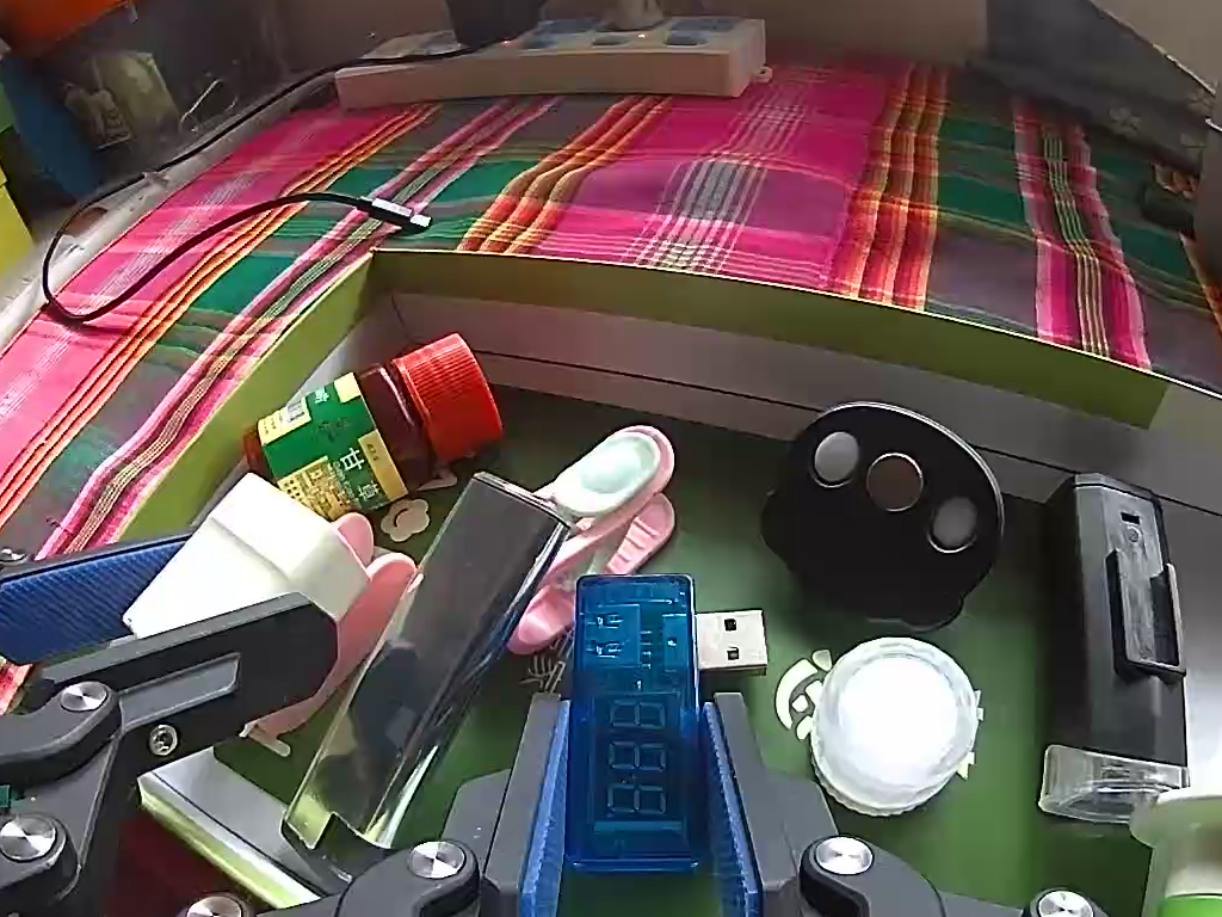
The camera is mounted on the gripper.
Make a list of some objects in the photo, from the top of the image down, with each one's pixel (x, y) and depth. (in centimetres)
- white power strip: [697, 55]; 30.3 cm
- brown medicine bottle: [364, 441]; 14.9 cm
- white round container: [896, 718]; 11.0 cm

